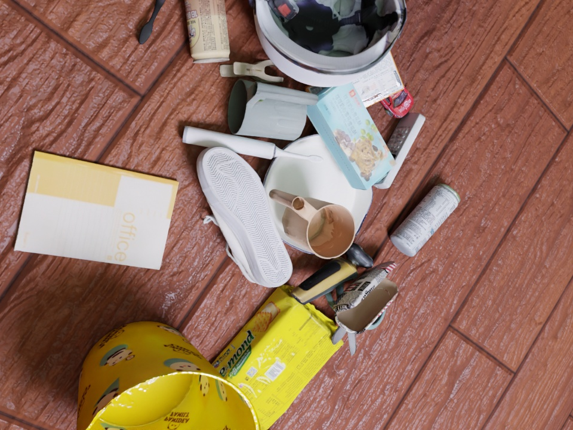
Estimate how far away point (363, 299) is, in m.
0.918
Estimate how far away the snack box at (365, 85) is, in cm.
91.8
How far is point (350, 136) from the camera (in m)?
0.869
